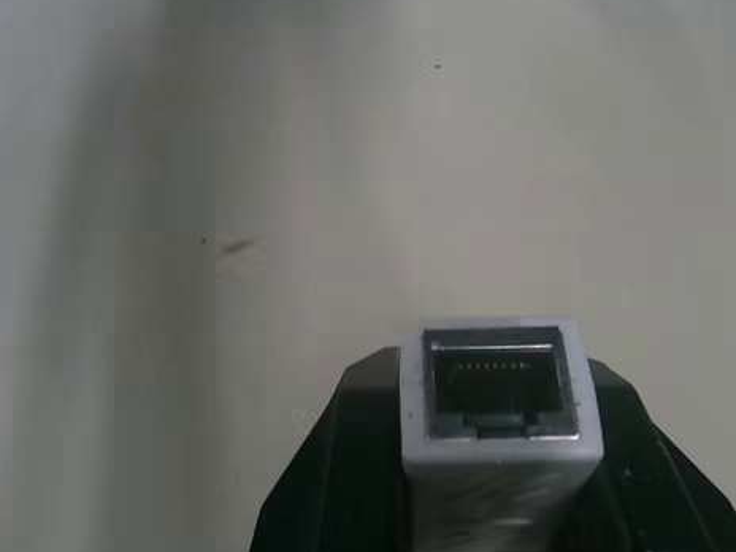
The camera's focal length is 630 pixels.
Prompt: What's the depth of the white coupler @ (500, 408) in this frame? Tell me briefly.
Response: The white coupler @ (500, 408) has a depth from the camera of 6.9 centimetres.

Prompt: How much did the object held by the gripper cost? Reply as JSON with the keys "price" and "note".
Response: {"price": null, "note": "The price can't be told from the photo."}

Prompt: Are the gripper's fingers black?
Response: Yes, they are black.

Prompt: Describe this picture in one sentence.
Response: A black gripper holds a small white block with a network-style socket in its end, above a plain pale surface.

